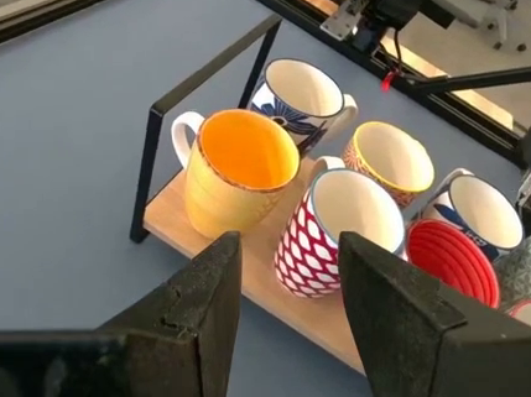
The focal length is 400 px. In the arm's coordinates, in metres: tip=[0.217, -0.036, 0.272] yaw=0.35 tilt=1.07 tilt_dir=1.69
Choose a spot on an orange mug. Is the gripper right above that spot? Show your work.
Orange mug: pixel (241, 160)
Spot straight below the gripper: below the picture
Offset right in the picture: about 0.044 m
Offset up in the picture: about 0.178 m
Picture right, in the arm's axes = (cos(yaw), sin(yaw)) = (cos(0.35), sin(0.35)) = (0.939, 0.343)
Picture up, in the arm's axes = (-sin(yaw), cos(yaw)) = (-0.343, 0.939)
Move = offset right * picture right + offset up * picture up = 0.044 * (0.939, 0.343) + 0.178 * (-0.343, 0.939) = (-0.020, 0.182) m
Target = tip + move = (0.217, -0.036) + (-0.020, 0.182) = (0.197, 0.146) m
Length of the move = sqrt((-0.020)^2 + 0.182^2) = 0.183 m
Lined up (within 0.02 m)? 0.183 >= 0.02, so no
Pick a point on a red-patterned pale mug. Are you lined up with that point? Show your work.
Red-patterned pale mug: pixel (345, 203)
Spot straight below the gripper: below the picture
Offset right in the picture: about 0.125 m
Offset up in the picture: about 0.136 m
Picture right, in the arm's axes = (cos(yaw), sin(yaw)) = (cos(0.35), sin(0.35)) = (0.939, 0.343)
Picture up, in the arm's axes = (-sin(yaw), cos(yaw)) = (-0.343, 0.939)
Move = offset right * picture right + offset up * picture up = 0.125 * (0.939, 0.343) + 0.136 * (-0.343, 0.939) = (0.071, 0.171) m
Target = tip + move = (0.217, -0.036) + (0.071, 0.171) = (0.288, 0.135) m
Length of the move = sqrt(0.071^2 + 0.171^2) = 0.185 m
Lined up (within 0.02 m)? 0.185 >= 0.02, so no
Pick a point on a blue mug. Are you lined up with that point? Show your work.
Blue mug: pixel (469, 204)
Spot straight below the gripper: below the picture
Offset right in the picture: about 0.263 m
Offset up in the picture: about 0.166 m
Picture right, in the arm's axes = (cos(yaw), sin(yaw)) = (cos(0.35), sin(0.35)) = (0.939, 0.343)
Picture up, in the arm's axes = (-sin(yaw), cos(yaw)) = (-0.343, 0.939)
Move = offset right * picture right + offset up * picture up = 0.263 * (0.939, 0.343) + 0.166 * (-0.343, 0.939) = (0.190, 0.246) m
Target = tip + move = (0.217, -0.036) + (0.190, 0.246) = (0.407, 0.210) m
Length of the move = sqrt(0.190^2 + 0.246^2) = 0.311 m
Lined up (within 0.02 m)? 0.311 >= 0.02, so no
